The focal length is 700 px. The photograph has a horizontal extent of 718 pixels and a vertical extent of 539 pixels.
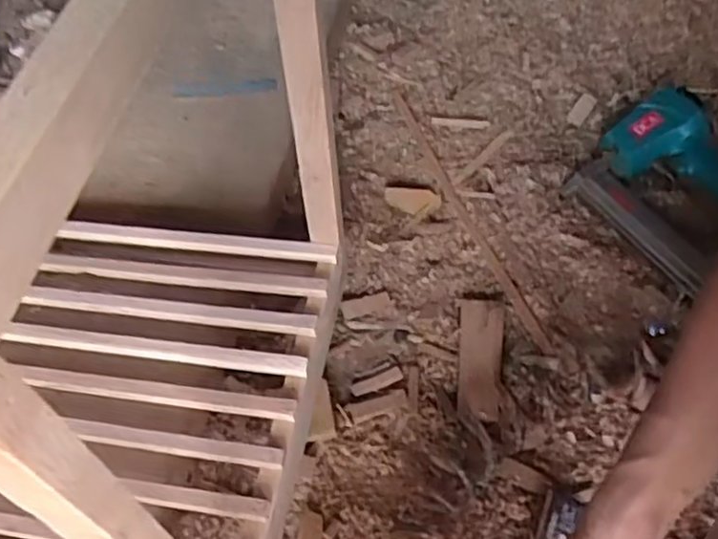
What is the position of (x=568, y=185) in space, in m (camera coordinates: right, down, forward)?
(0.218, -0.087, 0.732)

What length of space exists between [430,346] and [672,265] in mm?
252

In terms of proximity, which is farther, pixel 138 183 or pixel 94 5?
pixel 138 183

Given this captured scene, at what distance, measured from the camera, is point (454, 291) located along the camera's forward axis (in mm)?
675

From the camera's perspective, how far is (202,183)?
2.287ft

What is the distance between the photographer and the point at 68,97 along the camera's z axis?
168 millimetres

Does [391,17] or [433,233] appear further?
[391,17]

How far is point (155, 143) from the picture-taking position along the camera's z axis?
0.721 m

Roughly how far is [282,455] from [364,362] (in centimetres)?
18.6

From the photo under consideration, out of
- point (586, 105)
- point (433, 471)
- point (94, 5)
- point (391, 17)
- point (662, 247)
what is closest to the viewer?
point (94, 5)

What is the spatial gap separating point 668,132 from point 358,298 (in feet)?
1.198

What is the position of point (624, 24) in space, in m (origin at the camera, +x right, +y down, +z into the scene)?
(0.345, -0.318, 0.913)

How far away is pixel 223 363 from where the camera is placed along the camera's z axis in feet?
1.692

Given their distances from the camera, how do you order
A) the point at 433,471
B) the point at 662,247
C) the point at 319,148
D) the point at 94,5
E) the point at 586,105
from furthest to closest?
the point at 586,105, the point at 662,247, the point at 433,471, the point at 319,148, the point at 94,5

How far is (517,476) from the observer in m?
0.564

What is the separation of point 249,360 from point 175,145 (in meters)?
0.306

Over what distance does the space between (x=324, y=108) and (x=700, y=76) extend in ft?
1.993

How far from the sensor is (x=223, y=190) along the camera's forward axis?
0.693 meters

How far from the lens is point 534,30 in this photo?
0.896 meters

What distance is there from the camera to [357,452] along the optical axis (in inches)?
23.28

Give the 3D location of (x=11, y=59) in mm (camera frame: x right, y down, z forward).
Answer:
(-419, -253, 851)

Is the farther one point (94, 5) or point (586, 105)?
point (586, 105)

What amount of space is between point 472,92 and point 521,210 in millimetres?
187
